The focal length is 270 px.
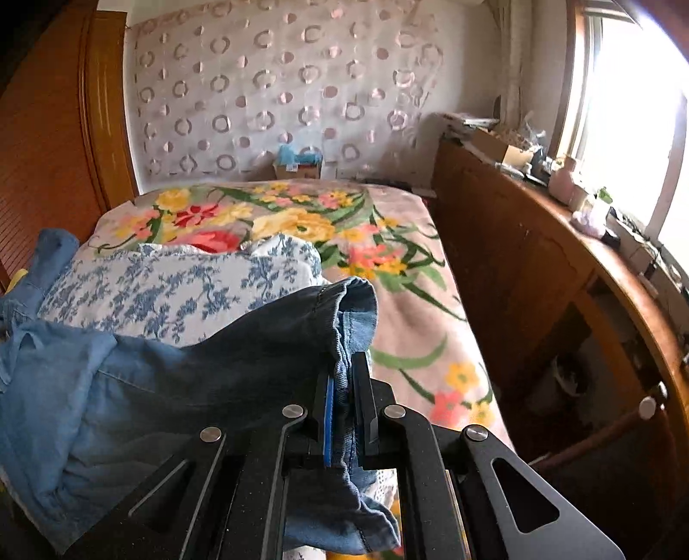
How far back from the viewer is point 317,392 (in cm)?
8.1

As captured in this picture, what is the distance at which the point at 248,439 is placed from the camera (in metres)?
0.062

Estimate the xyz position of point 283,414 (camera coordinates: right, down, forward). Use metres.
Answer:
(-0.017, 0.035, 0.068)

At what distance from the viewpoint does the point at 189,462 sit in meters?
0.047

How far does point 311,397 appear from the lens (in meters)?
0.080

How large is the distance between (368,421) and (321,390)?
0.020 metres

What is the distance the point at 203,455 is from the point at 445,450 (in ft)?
0.203

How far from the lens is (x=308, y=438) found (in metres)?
0.064

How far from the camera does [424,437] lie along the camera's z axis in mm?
58

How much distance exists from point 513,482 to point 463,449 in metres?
0.018

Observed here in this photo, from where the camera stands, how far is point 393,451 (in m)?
0.059

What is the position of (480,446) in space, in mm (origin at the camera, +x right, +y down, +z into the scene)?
(34, 39, 52)

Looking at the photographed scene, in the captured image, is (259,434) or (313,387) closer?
(259,434)

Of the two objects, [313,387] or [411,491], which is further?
[313,387]

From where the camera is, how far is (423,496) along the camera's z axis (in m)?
0.040
